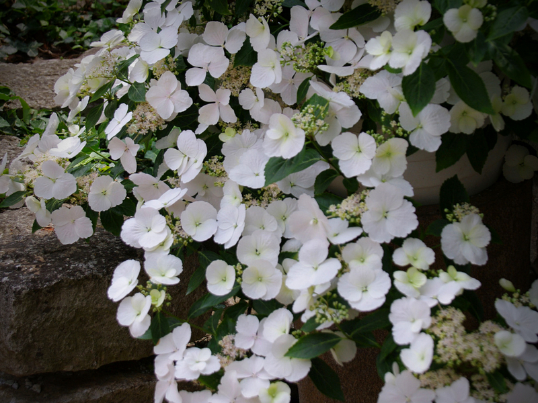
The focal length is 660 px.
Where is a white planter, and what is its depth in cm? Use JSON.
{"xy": [461, 168], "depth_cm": 69.5}
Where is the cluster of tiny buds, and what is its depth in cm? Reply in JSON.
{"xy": [304, 56], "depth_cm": 63.4}
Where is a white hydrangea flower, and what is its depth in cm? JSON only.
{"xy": [466, 240], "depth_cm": 57.4}
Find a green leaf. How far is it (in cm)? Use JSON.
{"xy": [289, 165], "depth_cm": 58.2}
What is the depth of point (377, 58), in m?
0.57
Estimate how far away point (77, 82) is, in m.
0.74
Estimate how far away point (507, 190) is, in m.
0.73
